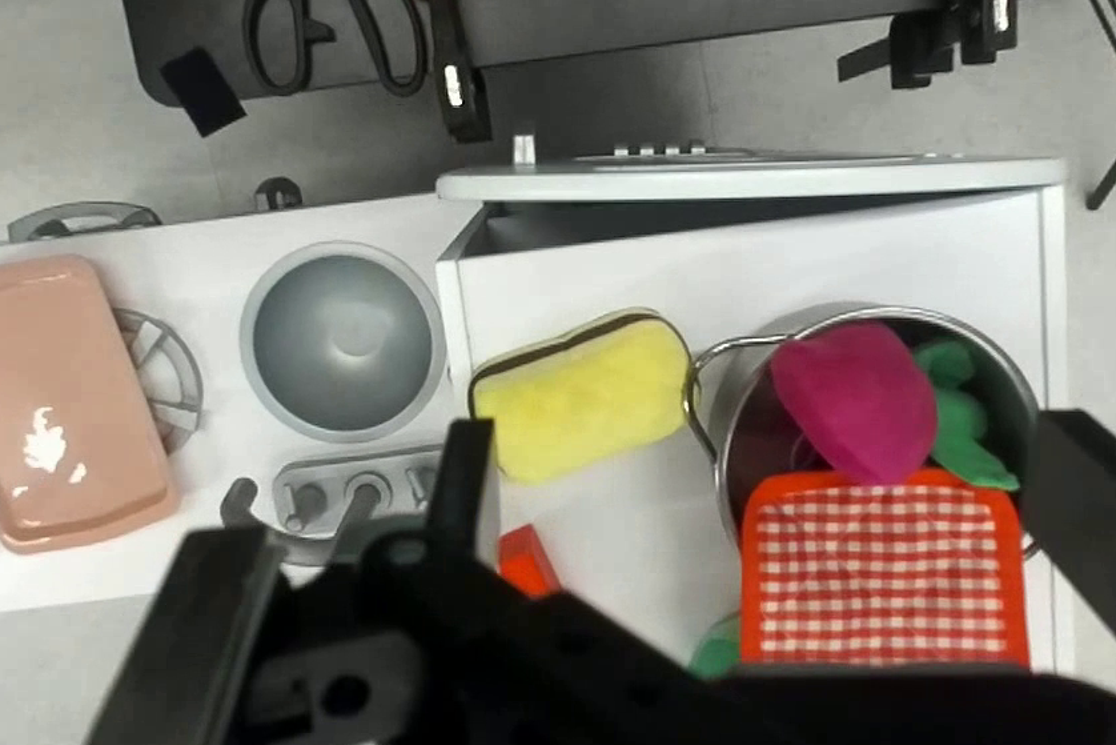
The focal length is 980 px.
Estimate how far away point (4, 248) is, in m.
0.771
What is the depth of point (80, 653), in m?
1.324
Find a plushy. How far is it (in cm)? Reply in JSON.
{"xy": [858, 403], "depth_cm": 33.0}
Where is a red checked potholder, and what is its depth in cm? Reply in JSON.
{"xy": [884, 564], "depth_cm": 36.0}
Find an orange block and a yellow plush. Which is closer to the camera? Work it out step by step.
Orange block: at (526, 561), depth ~ 39.8 cm
Yellow plush: at (582, 393), depth ~ 35.8 cm
Depths: 35.8 < 39.8
Answer: yellow plush
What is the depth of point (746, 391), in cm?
35.8
